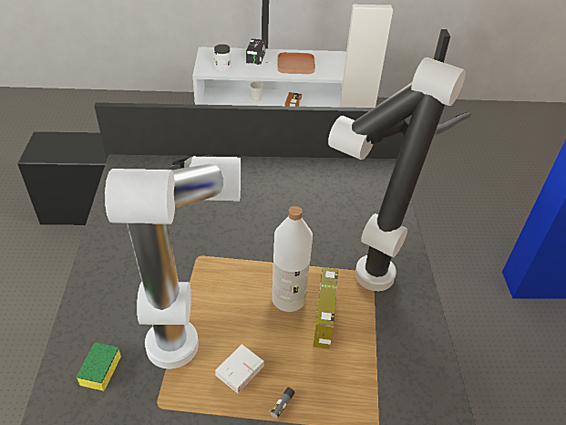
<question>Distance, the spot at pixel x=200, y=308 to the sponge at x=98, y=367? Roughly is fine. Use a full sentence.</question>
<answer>The direct distance between the spot at pixel x=200, y=308 and the sponge at x=98, y=367 works out to 28 cm.</answer>
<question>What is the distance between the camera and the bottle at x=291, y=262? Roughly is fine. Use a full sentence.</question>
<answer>The camera's distance to the bottle at x=291, y=262 comes out to 127 cm.</answer>
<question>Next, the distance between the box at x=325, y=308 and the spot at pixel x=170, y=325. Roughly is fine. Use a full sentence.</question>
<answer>A string stretched from the box at x=325, y=308 to the spot at pixel x=170, y=325 would measure 36 cm.</answer>
